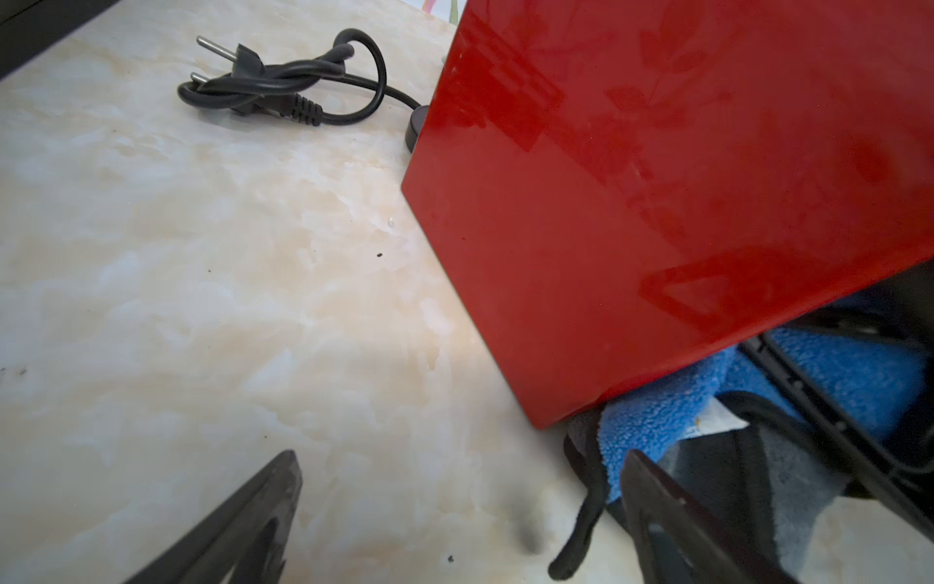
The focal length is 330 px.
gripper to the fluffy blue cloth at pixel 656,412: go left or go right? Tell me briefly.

To center on the fluffy blue cloth at pixel 656,412, the arm must translate right.

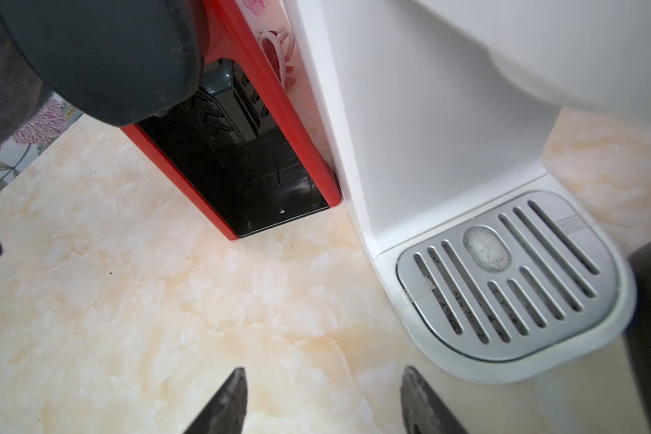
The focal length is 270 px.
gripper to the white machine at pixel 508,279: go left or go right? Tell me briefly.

To center on the white machine at pixel 508,279, the arm must translate right.

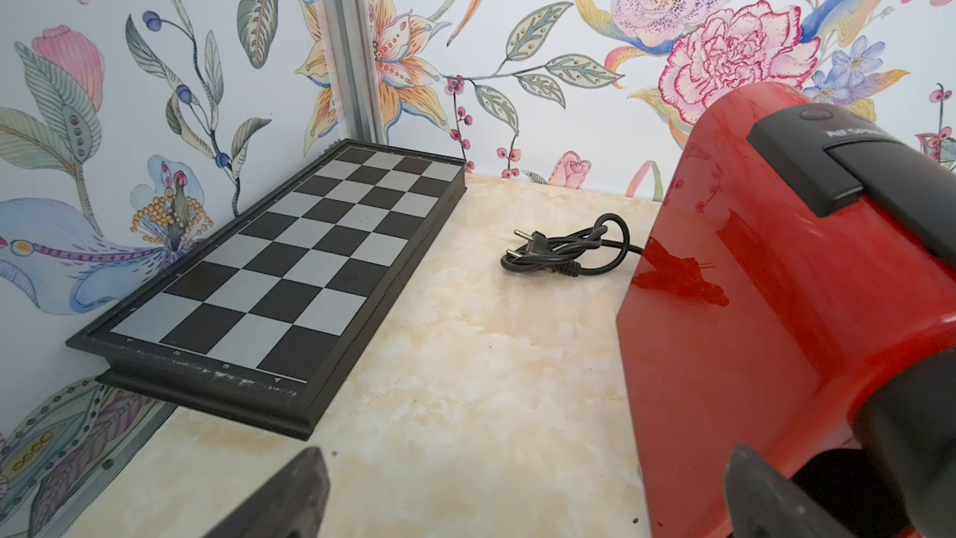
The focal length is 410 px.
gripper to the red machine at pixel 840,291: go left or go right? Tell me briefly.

To center on the red machine at pixel 840,291, the arm must translate right.

